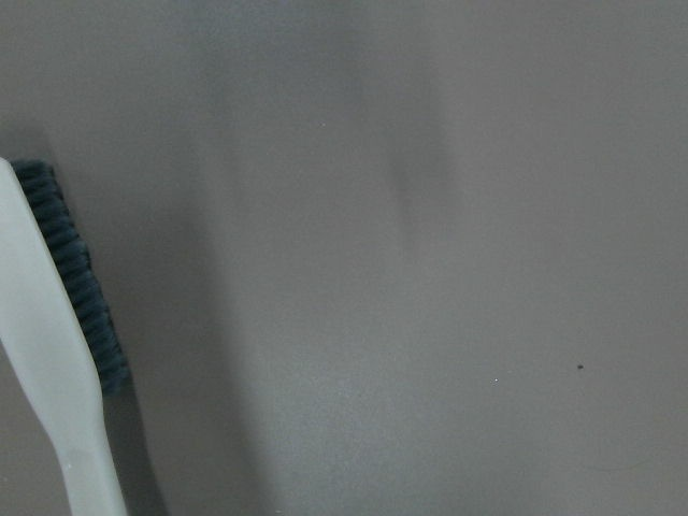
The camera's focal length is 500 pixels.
From this vantage point, how far off is the point at (486, 197) (cm)?
31.5 cm

Compute the depth of the point at (86, 97) in camera coordinates. I need it in cm.
29.5 cm

How far does the camera sit from the point at (413, 195) (cm)?
31.2 cm

Distance from camera to the point at (598, 197): does it exceed 80 cm? Yes or no?
no

In three-dimensional space, how far apart are the point at (413, 195) and the point at (229, 256) (cm)?
12.1 cm

need distance the point at (486, 197) to the point at (86, 97)
I need it in cm.
25.1 cm

